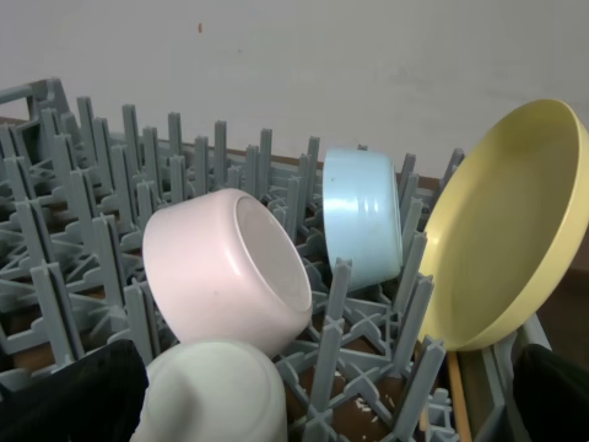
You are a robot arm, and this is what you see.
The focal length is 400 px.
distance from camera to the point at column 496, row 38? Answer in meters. 0.502 metres
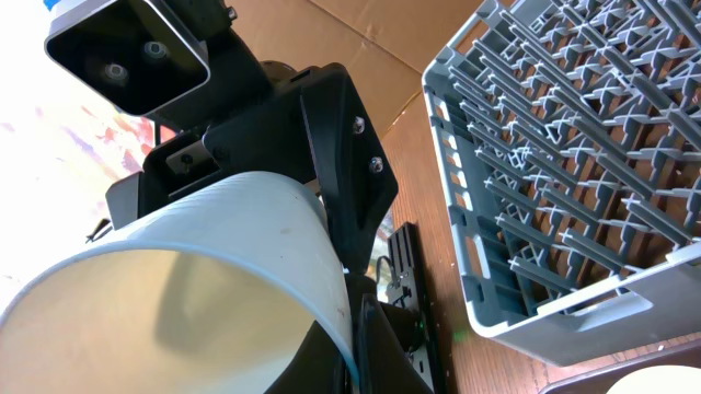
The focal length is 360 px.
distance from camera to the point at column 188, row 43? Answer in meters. 0.134 metres
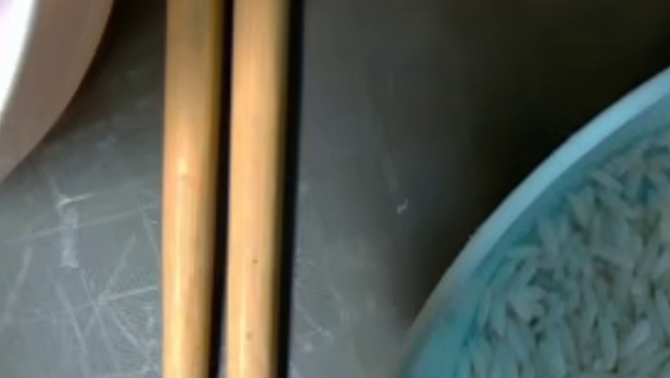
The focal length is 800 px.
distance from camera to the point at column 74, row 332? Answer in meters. 0.130 metres
